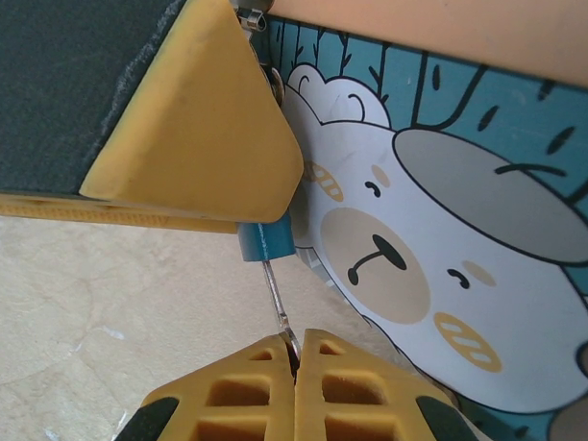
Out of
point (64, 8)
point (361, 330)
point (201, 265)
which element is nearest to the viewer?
point (64, 8)

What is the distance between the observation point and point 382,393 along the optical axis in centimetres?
6.8

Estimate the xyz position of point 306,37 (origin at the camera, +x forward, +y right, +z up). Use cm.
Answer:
(8.1, 0.3, 4.0)

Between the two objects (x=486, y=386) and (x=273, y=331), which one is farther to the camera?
(x=273, y=331)

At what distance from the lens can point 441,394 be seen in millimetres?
65

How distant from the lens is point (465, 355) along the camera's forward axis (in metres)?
0.073

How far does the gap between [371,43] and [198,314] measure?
5.82 inches

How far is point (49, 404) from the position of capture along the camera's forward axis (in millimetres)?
173

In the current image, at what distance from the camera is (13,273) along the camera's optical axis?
0.722 feet

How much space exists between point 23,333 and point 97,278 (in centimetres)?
4.5

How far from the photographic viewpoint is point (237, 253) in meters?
0.192

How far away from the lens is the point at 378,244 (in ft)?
0.270

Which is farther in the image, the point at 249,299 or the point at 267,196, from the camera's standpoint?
the point at 249,299

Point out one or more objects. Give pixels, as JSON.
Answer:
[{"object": "key", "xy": [277, 297]}]

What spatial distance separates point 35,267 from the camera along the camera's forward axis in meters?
0.219

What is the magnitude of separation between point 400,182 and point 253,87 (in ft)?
0.108

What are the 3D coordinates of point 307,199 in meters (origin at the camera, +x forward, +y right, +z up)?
(0.099, 0.004, 0.006)
